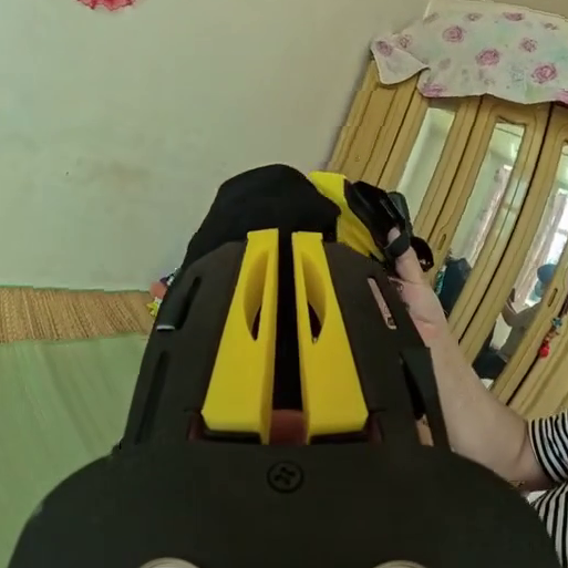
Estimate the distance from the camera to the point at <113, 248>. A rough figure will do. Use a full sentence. The z-distance from the camera to the point at <113, 248> is 1.4 m.
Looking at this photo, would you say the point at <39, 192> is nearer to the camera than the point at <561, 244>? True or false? True
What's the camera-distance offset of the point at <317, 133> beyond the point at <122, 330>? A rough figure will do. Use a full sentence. Relative to the camera, the point at <317, 133> is deeper than the point at <122, 330> by 0.7 m.
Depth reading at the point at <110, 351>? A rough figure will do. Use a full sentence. The point at <110, 351> is at a depth of 1.1 m.
